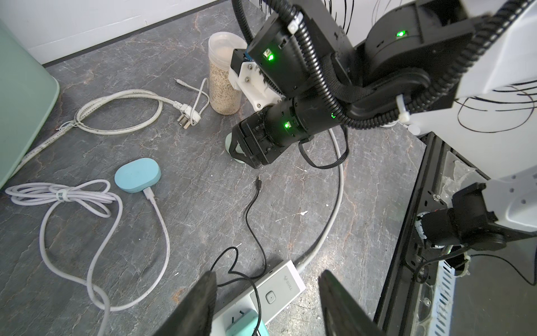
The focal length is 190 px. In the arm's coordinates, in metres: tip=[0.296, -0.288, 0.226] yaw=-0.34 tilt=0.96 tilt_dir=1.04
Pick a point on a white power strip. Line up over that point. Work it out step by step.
White power strip: at (278, 288)
Going straight down, the gripper lands at: (229, 272)
Offset right in the image ~ 0.068 m
Offset up in the image ~ -0.019 m
Image right, in the arm's axes = (cos(yaw), sin(yaw)) = (cos(-0.34), sin(-0.34)) = (0.943, -0.333)
Image up, in the arm's axes = (-sin(yaw), cos(yaw)) = (0.333, 0.943)
Move = offset right * image right + offset up * image up = 0.068 * (0.943, -0.333) + (-0.019) * (0.333, 0.943) = (0.058, -0.041) m
Goal = tip + move = (0.296, -0.288) + (0.058, -0.041) = (0.354, -0.329) m
Length of the move = sqrt(0.058**2 + (-0.041)**2) = 0.071 m
Lined up before the move (within 0.02 m)? 0.071 >= 0.02, so no
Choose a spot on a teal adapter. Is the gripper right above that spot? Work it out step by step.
Teal adapter: at (247, 322)
Going straight down, the gripper lands at: (229, 272)
Offset right in the image ~ 0.023 m
Offset up in the image ~ -0.052 m
Image right, in the arm's axes = (cos(yaw), sin(yaw)) = (cos(-0.34), sin(-0.34)) = (0.943, -0.333)
Image up, in the arm's axes = (-sin(yaw), cos(yaw)) = (0.333, 0.943)
Move = offset right * image right + offset up * image up = 0.023 * (0.943, -0.333) + (-0.052) * (0.333, 0.943) = (0.004, -0.057) m
Goal = tip + move = (0.296, -0.288) + (0.004, -0.057) = (0.300, -0.345) m
Length of the move = sqrt(0.004**2 + (-0.057)**2) = 0.057 m
Lined up (within 0.02 m)? 0.057 >= 0.02, so no
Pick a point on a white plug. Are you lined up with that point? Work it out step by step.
White plug: at (187, 114)
Going straight down, the gripper lands at: (229, 272)
Offset right in the image ~ -0.100 m
Offset up in the image ~ 0.243 m
Image right, in the arm's axes = (cos(yaw), sin(yaw)) = (cos(-0.34), sin(-0.34)) = (0.943, -0.333)
Image up, in the arm's axes = (-sin(yaw), cos(yaw)) = (0.333, 0.943)
Move = offset right * image right + offset up * image up = -0.100 * (0.943, -0.333) + 0.243 * (0.333, 0.943) = (-0.013, 0.262) m
Goal = tip + move = (0.296, -0.288) + (-0.013, 0.262) = (0.283, -0.026) m
Length of the move = sqrt((-0.013)**2 + 0.262**2) = 0.262 m
Lined up (within 0.02 m)? 0.262 >= 0.02, so no
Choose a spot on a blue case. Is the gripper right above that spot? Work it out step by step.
Blue case: at (137, 174)
Going straight down, the gripper lands at: (229, 272)
Offset right in the image ~ -0.150 m
Offset up in the image ~ 0.123 m
Image right, in the arm's axes = (cos(yaw), sin(yaw)) = (cos(-0.34), sin(-0.34)) = (0.943, -0.333)
Image up, in the arm's axes = (-sin(yaw), cos(yaw)) = (0.333, 0.943)
Move = offset right * image right + offset up * image up = -0.150 * (0.943, -0.333) + 0.123 * (0.333, 0.943) = (-0.100, 0.166) m
Goal = tip + move = (0.296, -0.288) + (-0.100, 0.166) = (0.196, -0.122) m
Length of the move = sqrt((-0.100)**2 + 0.166**2) = 0.194 m
Lined up (within 0.02 m)? 0.194 >= 0.02, so no
